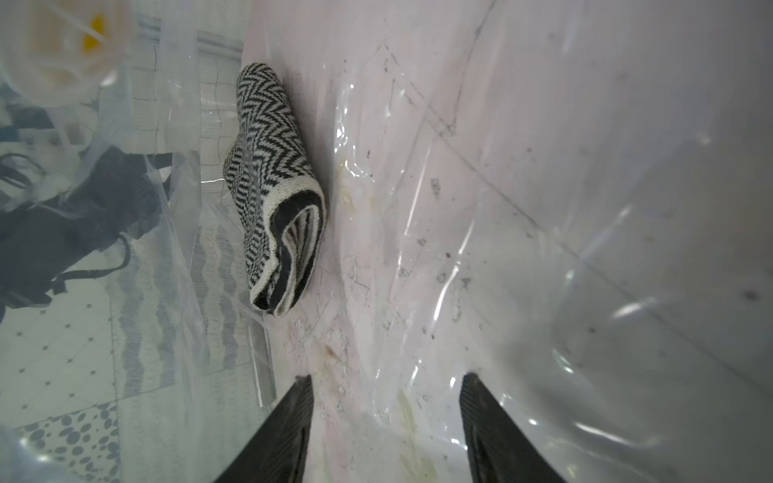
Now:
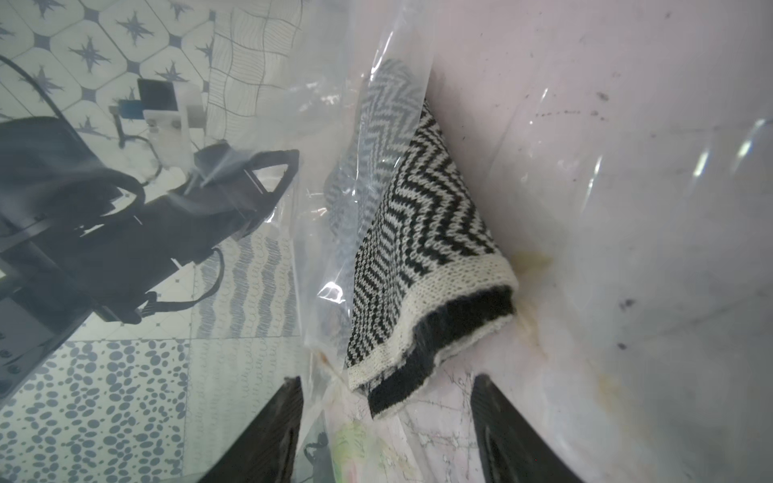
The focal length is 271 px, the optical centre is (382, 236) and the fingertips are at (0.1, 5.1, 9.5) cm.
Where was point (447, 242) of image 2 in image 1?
[290, 169]
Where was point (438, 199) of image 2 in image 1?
[287, 150]
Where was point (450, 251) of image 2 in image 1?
[291, 173]
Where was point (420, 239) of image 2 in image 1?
[273, 167]
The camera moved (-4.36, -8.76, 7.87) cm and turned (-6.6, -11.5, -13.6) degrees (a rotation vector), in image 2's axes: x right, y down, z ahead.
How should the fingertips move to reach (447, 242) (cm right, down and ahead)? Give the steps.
Match in image 1: (290, 169)
Lens distortion: small
Without the rotation = (290, 169) rotated by (6.6, 11.5, 13.6) degrees = (366, 125)
Disparity in y = 125 − 242 = -117 px
Pixels from centre = 125 − 236 = -111 px
Depth = (focal length × move down − pixels from centre × move ahead) ÷ disparity = (271 × (-8.76) − (-111) × 7.87) ÷ (-117) = (-2373.96 − (-873.57)) ÷ (-117) = -1500.39 ÷ (-117) = 12.8 cm
Right of the camera = (x − centre x) × depth ÷ focal length = (447 − 382) × 12.8 ÷ 271 = 3.1 cm
Down from the camera = (y − centre y) × depth ÷ focal length = (242 − 236) × 12.8 ÷ 271 = 0.3 cm
Offset = (right, down, depth) − fingertips = (3.1, 0.3, 12.8) − (0.1, 5.1, 9.5) = (3.0, -4.8, 3.3) cm
Between the fingers? no
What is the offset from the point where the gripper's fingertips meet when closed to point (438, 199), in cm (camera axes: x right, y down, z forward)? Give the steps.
Match in image 1: (287, 150)
Lens distortion: small
Without the rotation = (287, 150) rotated by (6.6, 11.5, 13.6) degrees = (368, 105)
Disparity in y = 105 − 199 = -94 px
Pixels from centre = 105 − 236 = -131 px
Depth = (focal length × move down − pixels from centre × move ahead) ÷ disparity = (271 × (-8.76) − (-131) × 7.87) ÷ (-94) = (-2373.96 − (-1030.97)) ÷ (-94) = -1342.99 ÷ (-94) = 14.3 cm
Right of the camera ≈ 2.9 cm
Down from the camera ≈ -1.8 cm
Offset = (right, down, depth) − fingertips = (2.9, -1.8, 14.3) − (0.1, 5.1, 9.5) = (2.8, -6.9, 4.8) cm
Between the fingers? no
